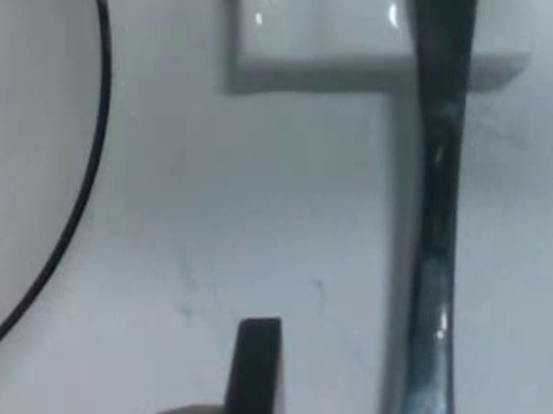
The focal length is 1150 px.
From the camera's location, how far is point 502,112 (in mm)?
300

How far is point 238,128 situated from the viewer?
0.299 metres

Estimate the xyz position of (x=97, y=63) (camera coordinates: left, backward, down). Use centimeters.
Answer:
(4.3, -28.1, -3.5)

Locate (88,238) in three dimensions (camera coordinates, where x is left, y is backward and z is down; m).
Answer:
(0.048, -0.296, 0.008)

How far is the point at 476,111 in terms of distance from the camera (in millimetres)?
300

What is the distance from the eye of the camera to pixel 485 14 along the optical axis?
0.284 m

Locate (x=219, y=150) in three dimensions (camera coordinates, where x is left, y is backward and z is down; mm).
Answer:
(15, -298, -15)

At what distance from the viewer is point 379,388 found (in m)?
0.295

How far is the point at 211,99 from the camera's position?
299 millimetres

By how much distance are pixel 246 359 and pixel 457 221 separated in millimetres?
144

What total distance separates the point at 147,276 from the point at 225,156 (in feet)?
0.119

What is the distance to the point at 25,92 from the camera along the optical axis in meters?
0.292

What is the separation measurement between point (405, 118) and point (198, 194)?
58 millimetres

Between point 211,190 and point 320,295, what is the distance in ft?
0.127

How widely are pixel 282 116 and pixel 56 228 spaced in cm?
6.4

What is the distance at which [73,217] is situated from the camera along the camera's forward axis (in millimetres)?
274

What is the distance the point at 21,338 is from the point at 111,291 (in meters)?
0.025

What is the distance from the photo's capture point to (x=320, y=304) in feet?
0.971
